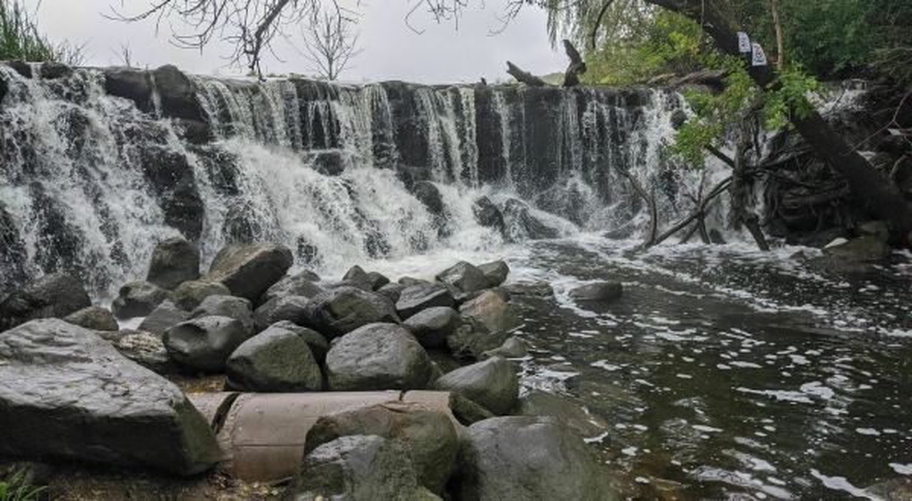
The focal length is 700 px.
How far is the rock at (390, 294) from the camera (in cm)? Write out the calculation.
Edges: (379, 288), (398, 300)
Physical size: about 25.5 cm
Apparent size = sqrt((398 - 379)^2 + (300 - 288)^2) = 22 px
Depth = focal length * physical size / apparent size = 700 * 25.5 / 22 = 811.4 cm
